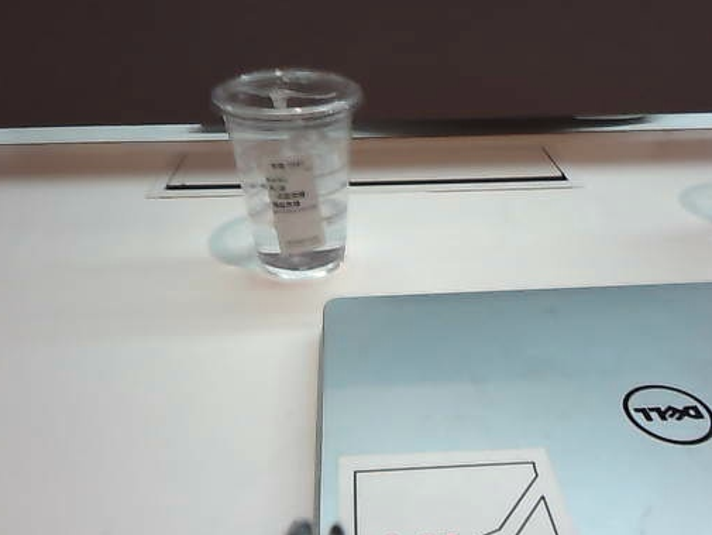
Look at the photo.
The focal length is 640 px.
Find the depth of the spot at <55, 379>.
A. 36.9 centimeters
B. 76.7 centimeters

A

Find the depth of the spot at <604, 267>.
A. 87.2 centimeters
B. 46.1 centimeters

B

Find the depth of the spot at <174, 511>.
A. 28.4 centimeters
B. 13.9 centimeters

A

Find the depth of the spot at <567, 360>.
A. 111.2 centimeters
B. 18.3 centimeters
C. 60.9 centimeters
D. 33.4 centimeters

D

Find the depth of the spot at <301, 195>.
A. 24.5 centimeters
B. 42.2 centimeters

B

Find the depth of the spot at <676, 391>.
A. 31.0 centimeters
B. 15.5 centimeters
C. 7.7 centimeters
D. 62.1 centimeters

A

